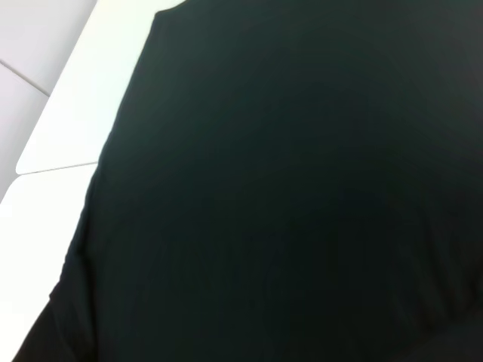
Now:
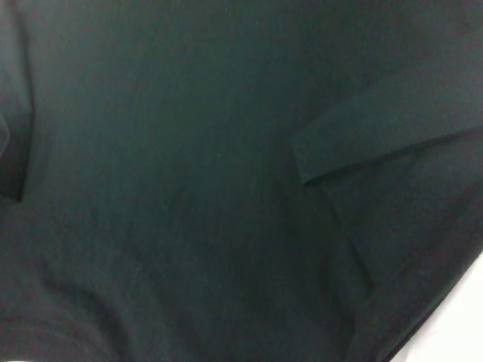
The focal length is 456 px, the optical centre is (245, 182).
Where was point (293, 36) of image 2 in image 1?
[313, 302]
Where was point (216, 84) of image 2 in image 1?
[254, 335]
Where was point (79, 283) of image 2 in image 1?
out of view
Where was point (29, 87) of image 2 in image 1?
[97, 321]
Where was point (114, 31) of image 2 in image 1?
[170, 278]
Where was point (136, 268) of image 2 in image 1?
out of view
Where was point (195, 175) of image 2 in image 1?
out of view
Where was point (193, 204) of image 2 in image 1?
out of view
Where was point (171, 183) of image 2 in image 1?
out of view
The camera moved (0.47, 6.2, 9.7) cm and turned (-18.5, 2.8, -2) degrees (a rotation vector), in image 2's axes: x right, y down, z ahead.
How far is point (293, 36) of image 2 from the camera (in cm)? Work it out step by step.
In image 1: (313, 302)
Lens distortion: small
With the camera's turn undone = (313, 302) rotated by (18.5, -2.8, 2) degrees = (287, 154)
Shift in y = 154 - 36 = 118 px
Pixels from centre = 154 - 182 = -28 px
Depth = (focal length * move down - pixels from centre * move ahead) / shift = (456 * 6.2 - (-28) * 9.7) / 118 = (2827.2 - (-271.6)) / 118 = 3098.8 / 118 = 26.3 cm
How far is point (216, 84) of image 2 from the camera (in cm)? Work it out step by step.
In image 1: (254, 335)
Lens distortion: small
With the camera's turn undone = (254, 335) rotated by (18.5, -2.8, 2) degrees = (229, 182)
Shift in y = 182 - 84 = 98 px
Pixels from centre = 182 - 182 = 0 px
Depth = (focal length * move down - pixels from centre * move ahead) / shift = (456 * 6.2 - 0 * 9.7) / 98 = (2827.2 - 0) / 98 = 2827.2 / 98 = 28.8 cm
